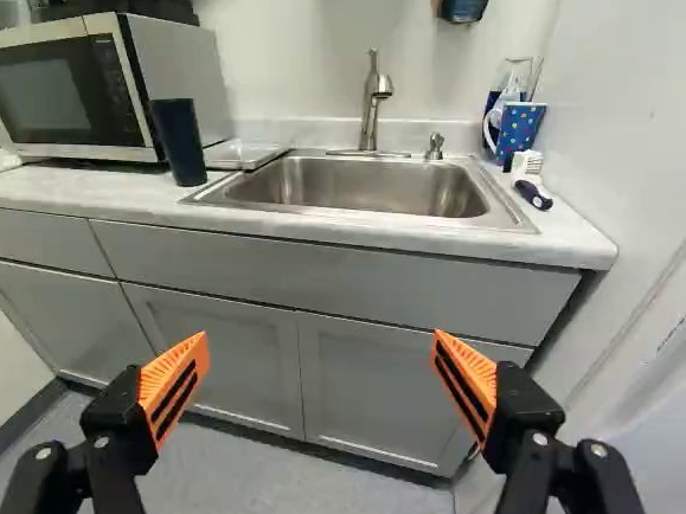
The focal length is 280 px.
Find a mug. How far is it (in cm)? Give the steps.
Position in the image: (521, 119)
Edges: (501, 110), (531, 145)
Size in pixels = √((531 - 501)² + (145 - 110)²) = 46 px
Physical size ≈ 11.4 cm
Depth = focal length · physical size / size in pixels = 280 · 11.4 / 46 = 69.4 cm
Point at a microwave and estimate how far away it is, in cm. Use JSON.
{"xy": [71, 85], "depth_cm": 63.5}
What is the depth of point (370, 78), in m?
0.754
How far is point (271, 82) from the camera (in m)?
0.913
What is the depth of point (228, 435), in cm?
95.0
